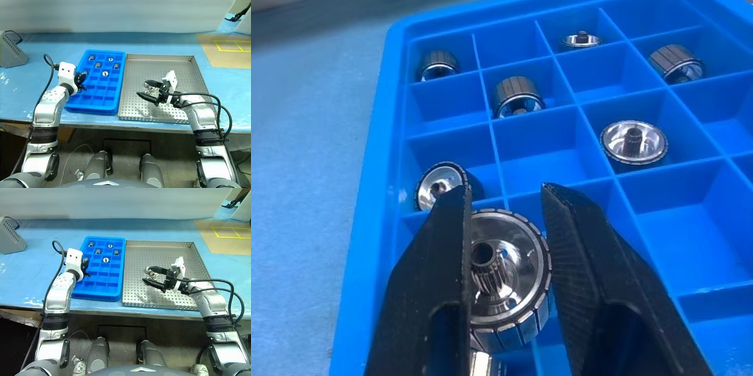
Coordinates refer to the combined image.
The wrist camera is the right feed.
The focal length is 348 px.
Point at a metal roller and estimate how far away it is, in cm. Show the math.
Position in the image: (509, 270)
Endpoints: (510, 212), (510, 348)
Apparent span = 348 - 212 = 136 px
Physical span ≈ 4.1 cm
Depth = focal length × physical span / apparent span = 348 × 4.1 / 136 = 10.5 cm
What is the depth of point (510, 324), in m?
0.10
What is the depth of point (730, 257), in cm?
15.6
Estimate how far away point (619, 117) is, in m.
0.20
